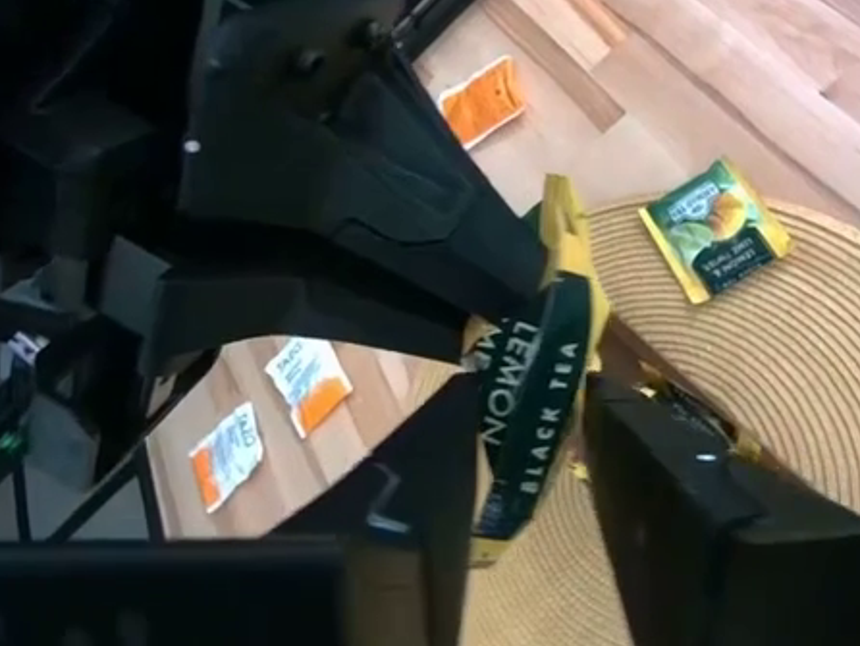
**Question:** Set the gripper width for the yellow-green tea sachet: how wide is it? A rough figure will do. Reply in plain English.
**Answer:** The width of the yellow-green tea sachet is 65 mm.

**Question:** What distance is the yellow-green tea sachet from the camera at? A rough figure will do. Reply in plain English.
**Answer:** Judging by eye, the yellow-green tea sachet is 381 mm from the camera.

